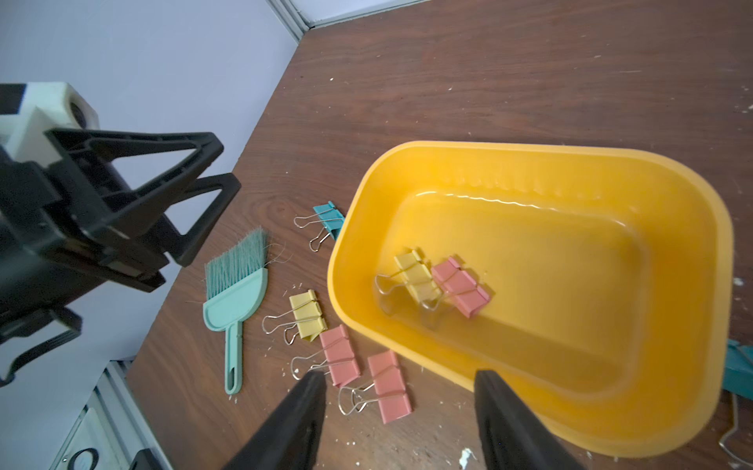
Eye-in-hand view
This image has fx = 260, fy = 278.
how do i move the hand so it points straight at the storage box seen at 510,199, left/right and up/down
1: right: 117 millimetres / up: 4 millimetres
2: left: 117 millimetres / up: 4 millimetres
1
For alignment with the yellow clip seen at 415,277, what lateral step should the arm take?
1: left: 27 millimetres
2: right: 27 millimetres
2
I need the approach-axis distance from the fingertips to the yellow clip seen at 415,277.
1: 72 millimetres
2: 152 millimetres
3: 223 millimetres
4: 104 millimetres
2
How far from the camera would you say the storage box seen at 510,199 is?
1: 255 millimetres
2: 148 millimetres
1
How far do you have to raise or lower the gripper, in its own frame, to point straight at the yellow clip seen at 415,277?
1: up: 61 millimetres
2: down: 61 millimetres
2
